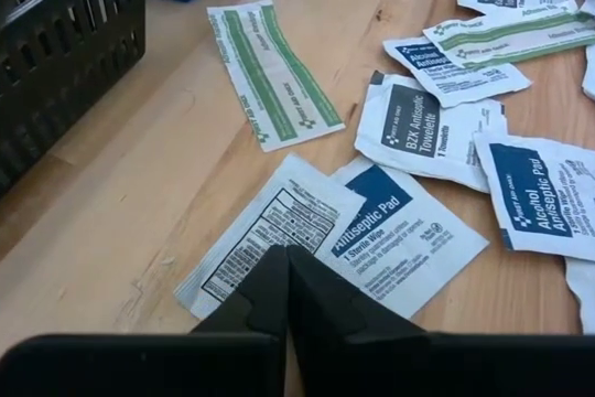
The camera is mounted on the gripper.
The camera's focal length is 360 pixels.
In which lateral direction, left or right, does the antiseptic pad packet seen at [397, 238] sit relative to the gripper? Tell me briefly. My answer: right.
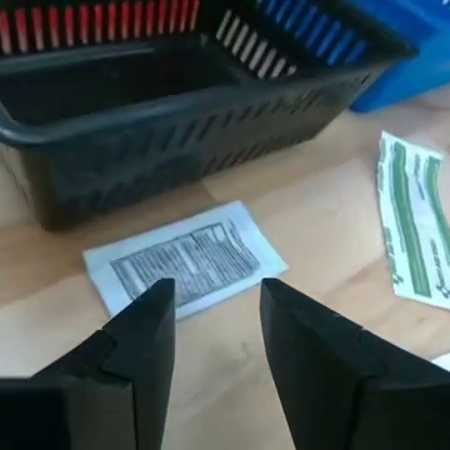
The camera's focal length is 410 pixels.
In which lateral direction, left or right, does the black bin seen at [145, 119] sit relative to the gripper? Tell me briefly. My answer: left.
